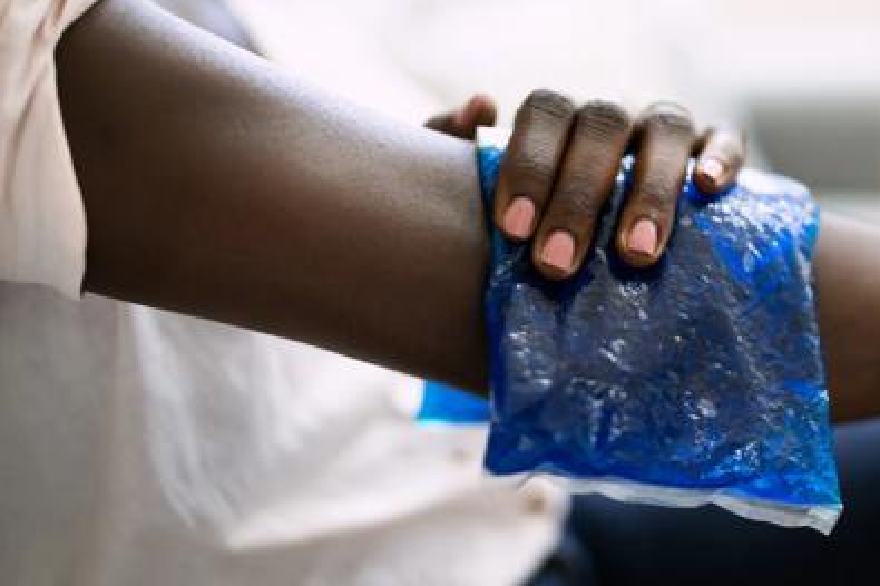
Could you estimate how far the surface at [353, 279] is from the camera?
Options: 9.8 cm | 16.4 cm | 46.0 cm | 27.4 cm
46.0 cm

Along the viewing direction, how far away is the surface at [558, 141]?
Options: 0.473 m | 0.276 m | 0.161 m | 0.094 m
0.473 m

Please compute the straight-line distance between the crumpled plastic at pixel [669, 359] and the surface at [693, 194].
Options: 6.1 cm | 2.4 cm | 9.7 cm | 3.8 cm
6.1 cm

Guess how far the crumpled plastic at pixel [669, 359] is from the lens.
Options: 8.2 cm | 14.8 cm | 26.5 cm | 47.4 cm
47.4 cm

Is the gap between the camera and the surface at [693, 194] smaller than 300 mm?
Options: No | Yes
No

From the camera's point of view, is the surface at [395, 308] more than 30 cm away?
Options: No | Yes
Yes

